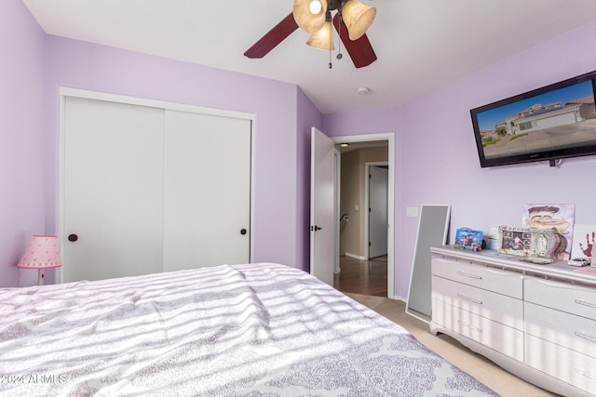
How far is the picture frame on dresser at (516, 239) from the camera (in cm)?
215.6
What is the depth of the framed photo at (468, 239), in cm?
246.7
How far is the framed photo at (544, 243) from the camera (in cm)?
198.3
